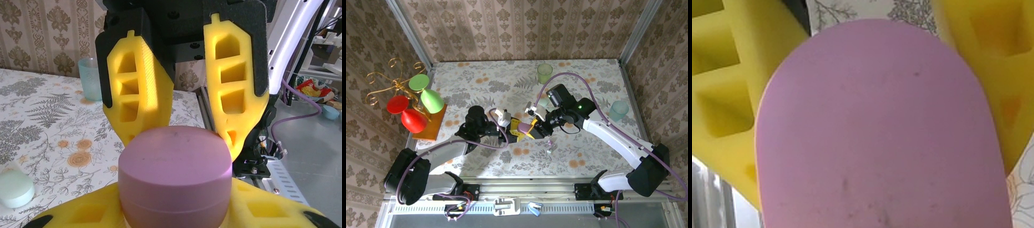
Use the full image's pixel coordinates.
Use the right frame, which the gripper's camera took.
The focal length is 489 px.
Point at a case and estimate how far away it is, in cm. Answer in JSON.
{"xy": [878, 197], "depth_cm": 7.6}
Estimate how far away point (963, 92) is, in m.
0.077
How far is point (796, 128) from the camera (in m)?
0.078
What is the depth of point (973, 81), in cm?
7.7
